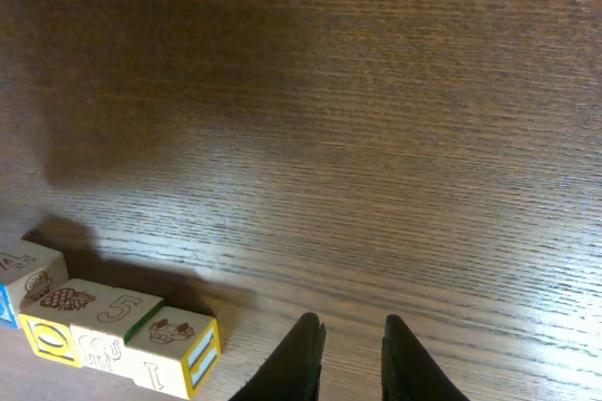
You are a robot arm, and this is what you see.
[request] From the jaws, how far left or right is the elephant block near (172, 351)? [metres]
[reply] Should be 0.083 m left.
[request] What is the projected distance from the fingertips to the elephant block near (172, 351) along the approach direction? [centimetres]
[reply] Roughly 5.1 cm ahead of the tips.
